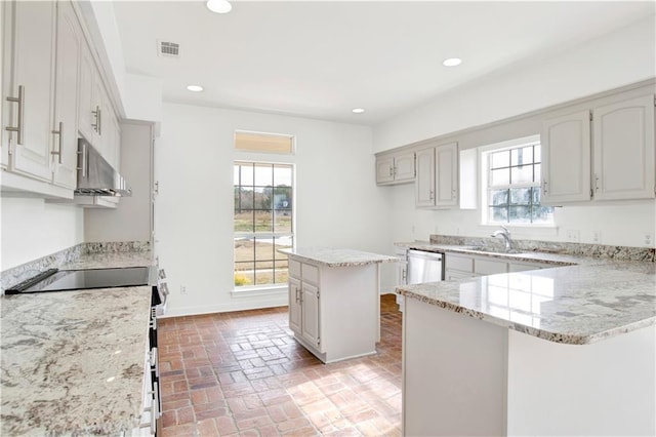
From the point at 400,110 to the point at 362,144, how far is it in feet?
3.41

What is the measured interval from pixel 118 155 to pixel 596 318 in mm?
3871

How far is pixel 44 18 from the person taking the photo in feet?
4.34

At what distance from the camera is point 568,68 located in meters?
3.34

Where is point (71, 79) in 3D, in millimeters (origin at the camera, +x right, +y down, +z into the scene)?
(-1199, -648, 1722)

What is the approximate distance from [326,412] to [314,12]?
9.27 ft

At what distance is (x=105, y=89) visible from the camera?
2.80m

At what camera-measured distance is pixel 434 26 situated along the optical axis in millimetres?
2883

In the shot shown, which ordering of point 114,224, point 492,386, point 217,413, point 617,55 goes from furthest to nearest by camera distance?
1. point 114,224
2. point 617,55
3. point 217,413
4. point 492,386

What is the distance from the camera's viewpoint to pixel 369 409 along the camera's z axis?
2520 millimetres

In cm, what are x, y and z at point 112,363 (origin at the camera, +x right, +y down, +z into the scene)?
(-55, 37, 93)

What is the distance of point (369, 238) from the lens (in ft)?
20.5

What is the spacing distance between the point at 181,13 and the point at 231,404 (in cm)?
284

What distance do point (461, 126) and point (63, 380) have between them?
449 cm

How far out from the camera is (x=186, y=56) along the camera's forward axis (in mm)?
3410

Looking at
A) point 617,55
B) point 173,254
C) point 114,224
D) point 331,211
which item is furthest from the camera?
point 331,211

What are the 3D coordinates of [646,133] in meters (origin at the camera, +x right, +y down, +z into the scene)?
(2.44, -0.65, 2.83)

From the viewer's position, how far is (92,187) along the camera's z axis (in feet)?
5.73

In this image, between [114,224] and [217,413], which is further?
[114,224]

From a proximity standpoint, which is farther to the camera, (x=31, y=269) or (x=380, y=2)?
(x=380, y=2)

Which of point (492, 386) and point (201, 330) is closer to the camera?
point (492, 386)

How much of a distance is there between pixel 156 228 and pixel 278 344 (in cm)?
225

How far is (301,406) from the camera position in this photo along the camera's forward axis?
2.57m
